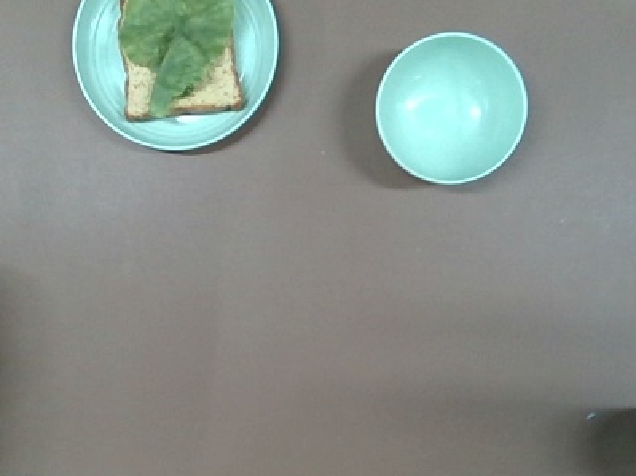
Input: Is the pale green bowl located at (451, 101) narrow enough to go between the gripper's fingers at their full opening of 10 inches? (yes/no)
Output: Yes.
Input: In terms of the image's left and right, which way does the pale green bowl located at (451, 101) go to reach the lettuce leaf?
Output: Left.
